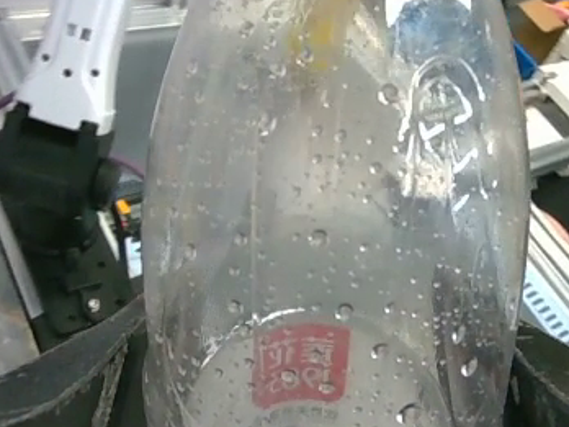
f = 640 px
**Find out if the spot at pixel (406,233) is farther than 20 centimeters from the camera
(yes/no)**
no

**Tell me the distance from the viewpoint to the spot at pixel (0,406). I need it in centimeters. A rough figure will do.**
about 7 centimeters

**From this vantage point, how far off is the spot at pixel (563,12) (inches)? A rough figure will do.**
about 98 inches

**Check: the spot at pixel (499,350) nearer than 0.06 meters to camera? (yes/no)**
no

